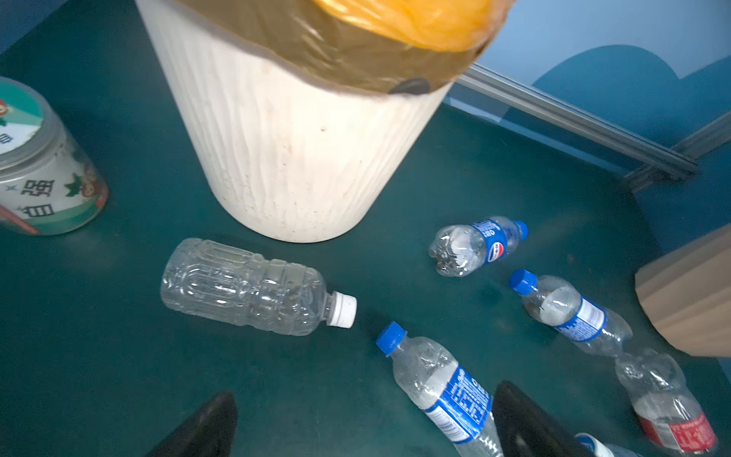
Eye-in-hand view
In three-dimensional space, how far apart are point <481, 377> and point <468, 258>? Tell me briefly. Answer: The Euclidean distance from point <481, 377> to point <468, 258> measures 13.1 cm.
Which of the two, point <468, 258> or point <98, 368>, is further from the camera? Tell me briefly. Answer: Of point <468, 258> and point <98, 368>, the one sitting further away is point <468, 258>.
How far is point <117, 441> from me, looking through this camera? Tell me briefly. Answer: Relative to the camera, point <117, 441> sits at a depth of 18.8 cm.
